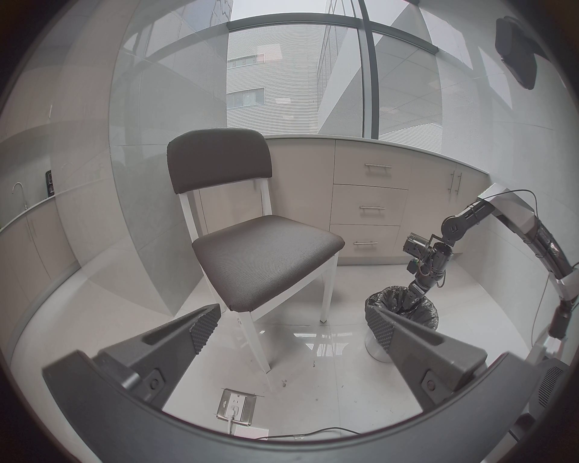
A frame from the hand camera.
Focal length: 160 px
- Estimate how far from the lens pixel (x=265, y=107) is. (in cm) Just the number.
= 104.6
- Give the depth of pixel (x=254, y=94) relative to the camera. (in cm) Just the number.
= 100.3
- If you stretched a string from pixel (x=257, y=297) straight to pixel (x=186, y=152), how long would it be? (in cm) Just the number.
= 46.4
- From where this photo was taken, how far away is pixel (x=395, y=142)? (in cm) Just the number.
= 102.3
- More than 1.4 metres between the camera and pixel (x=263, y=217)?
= No.
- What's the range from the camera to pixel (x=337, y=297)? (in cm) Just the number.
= 80.0
